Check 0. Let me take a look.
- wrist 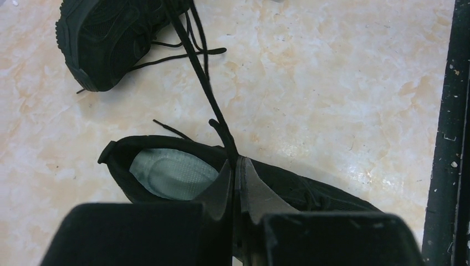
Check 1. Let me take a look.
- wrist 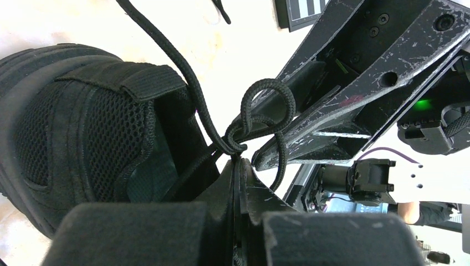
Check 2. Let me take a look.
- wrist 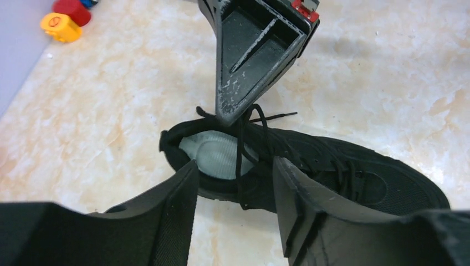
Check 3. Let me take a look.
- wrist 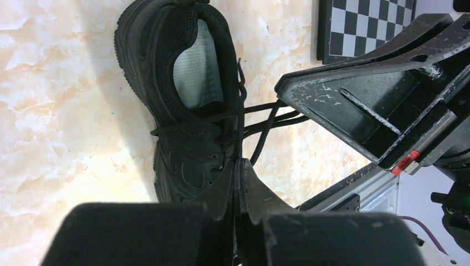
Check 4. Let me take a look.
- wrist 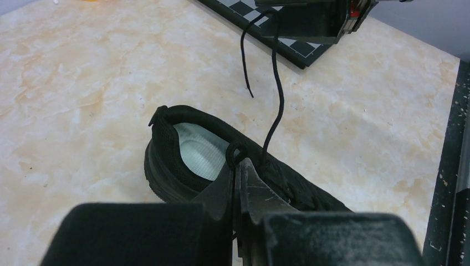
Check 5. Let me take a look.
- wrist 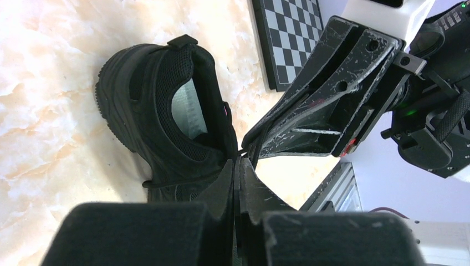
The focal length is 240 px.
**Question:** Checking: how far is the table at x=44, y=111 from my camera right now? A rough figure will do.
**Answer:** 0.20 metres

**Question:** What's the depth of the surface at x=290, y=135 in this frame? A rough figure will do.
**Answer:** 0.18 metres

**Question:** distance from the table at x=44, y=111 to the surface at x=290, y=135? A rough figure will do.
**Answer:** 0.21 metres

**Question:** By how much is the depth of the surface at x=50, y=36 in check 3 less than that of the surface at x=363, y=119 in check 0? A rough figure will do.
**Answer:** 0.10 metres

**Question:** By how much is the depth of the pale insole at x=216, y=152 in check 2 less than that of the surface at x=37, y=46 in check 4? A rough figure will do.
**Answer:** 0.13 metres

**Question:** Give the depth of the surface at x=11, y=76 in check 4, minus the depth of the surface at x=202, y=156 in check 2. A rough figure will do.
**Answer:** 0.09 metres

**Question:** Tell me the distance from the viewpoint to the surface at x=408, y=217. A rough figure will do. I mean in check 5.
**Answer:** 0.70 metres

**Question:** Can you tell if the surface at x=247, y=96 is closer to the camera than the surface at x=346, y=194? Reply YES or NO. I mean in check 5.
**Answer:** YES

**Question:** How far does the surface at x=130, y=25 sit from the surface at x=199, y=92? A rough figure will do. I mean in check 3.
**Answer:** 0.08 metres

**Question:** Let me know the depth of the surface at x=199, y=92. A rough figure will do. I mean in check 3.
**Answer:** 0.24 metres

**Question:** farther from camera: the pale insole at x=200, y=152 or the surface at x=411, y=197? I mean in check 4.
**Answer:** the surface at x=411, y=197

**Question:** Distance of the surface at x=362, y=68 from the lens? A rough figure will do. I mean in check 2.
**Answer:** 0.33 metres

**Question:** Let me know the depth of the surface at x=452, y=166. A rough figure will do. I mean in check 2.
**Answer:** 0.27 metres

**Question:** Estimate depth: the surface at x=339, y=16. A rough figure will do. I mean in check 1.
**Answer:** 0.14 metres

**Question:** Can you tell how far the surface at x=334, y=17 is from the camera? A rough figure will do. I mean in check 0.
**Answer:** 0.36 metres

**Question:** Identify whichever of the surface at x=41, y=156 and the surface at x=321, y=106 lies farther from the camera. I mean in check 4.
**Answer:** the surface at x=321, y=106

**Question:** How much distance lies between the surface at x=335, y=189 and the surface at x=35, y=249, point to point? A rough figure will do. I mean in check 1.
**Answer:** 0.49 metres

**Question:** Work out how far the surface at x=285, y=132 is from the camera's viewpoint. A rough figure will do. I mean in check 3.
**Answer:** 0.39 metres

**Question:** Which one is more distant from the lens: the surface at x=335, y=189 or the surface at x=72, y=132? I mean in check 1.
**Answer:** the surface at x=335, y=189

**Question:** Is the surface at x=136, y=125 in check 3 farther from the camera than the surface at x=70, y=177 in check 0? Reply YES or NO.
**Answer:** NO

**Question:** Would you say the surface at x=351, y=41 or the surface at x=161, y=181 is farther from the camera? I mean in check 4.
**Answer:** the surface at x=351, y=41

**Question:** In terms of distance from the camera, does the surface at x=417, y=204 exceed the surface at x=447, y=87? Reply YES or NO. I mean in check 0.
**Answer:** NO

